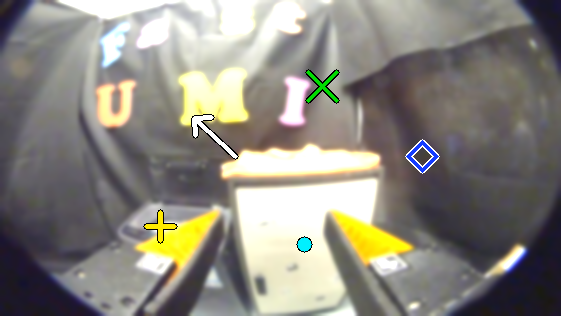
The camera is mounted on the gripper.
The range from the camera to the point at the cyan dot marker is 18.8in.
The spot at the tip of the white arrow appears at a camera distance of 37.8in.
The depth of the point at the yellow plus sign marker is 25.0in.
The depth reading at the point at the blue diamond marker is 25.6in.
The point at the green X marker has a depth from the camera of 40.1in.
